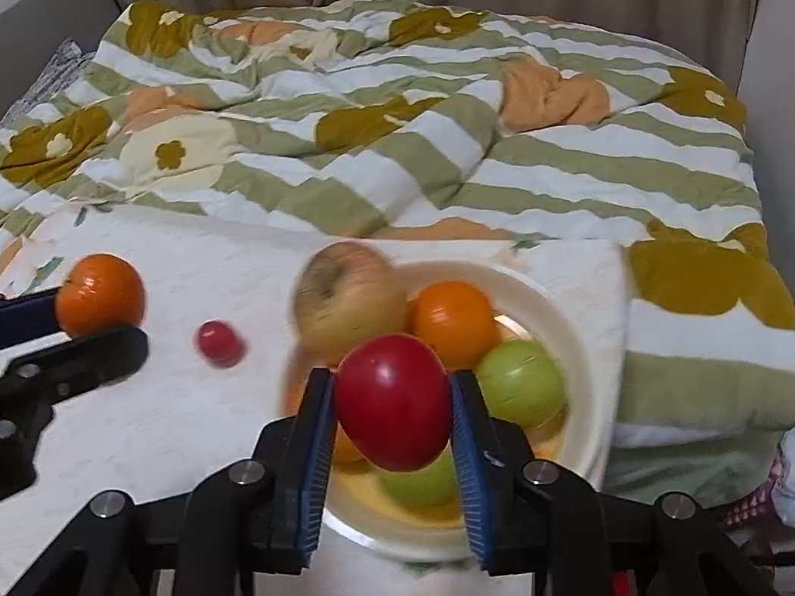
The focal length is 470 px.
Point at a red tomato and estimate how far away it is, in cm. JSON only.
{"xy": [389, 387], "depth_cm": 10.4}
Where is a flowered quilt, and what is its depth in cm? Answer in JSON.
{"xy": [377, 112], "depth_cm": 76.8}
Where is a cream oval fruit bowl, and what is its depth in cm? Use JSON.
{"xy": [360, 511], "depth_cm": 24.0}
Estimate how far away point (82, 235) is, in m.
0.453
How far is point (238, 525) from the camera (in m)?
0.065
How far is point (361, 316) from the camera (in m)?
0.245
